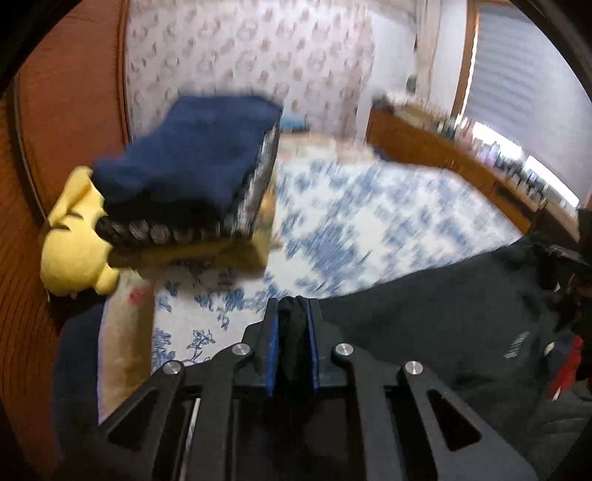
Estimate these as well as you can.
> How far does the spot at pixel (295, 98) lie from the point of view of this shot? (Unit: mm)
It's about 1757 millimetres away.
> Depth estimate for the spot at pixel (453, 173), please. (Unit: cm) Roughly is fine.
The spot at pixel (453, 173) sits about 126 centimetres away.
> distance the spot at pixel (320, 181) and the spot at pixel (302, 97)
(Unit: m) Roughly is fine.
Around 1.89 metres.
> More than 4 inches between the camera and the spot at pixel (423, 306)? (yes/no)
yes
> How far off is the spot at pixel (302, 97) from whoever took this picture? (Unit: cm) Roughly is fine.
176 centimetres from the camera.
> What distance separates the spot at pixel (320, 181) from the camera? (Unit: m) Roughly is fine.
0.35 metres from the camera.
